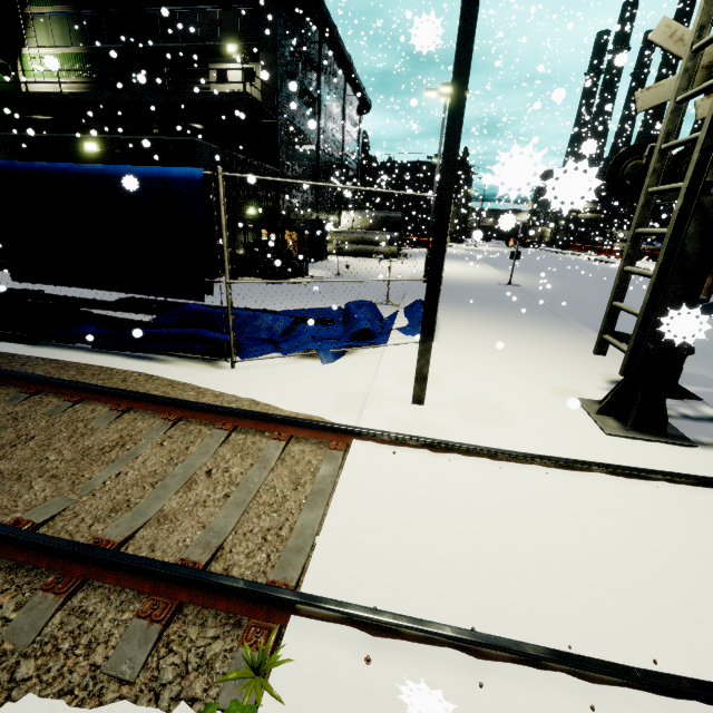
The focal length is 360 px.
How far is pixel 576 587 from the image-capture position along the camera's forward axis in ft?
8.61

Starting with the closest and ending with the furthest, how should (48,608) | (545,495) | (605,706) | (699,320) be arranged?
(699,320) < (605,706) < (48,608) < (545,495)

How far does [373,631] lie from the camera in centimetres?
225

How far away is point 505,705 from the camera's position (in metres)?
1.94

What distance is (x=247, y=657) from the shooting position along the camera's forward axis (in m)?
2.13

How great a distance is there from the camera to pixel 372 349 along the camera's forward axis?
782cm

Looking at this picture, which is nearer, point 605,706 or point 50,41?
point 605,706

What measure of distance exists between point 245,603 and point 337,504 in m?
1.09

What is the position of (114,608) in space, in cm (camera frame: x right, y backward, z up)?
(-162, -238, -169)

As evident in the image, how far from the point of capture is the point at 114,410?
4.55m

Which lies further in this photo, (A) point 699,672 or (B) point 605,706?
(A) point 699,672

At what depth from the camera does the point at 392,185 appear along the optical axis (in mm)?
59000

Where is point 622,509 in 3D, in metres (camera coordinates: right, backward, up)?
(2.53, -3.40, -1.46)

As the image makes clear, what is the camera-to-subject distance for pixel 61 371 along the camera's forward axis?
5.65 m

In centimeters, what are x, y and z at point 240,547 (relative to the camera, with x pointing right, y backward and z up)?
(-95, -292, -156)

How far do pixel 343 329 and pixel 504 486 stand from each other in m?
5.78

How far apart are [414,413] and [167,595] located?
3348 millimetres

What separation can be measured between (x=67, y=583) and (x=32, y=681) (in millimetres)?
519

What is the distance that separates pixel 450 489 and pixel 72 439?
4191 millimetres

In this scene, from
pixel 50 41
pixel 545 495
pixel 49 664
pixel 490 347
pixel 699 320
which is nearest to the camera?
pixel 699 320

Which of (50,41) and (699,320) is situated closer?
(699,320)

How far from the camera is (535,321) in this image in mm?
10523

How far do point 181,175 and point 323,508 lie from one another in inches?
200
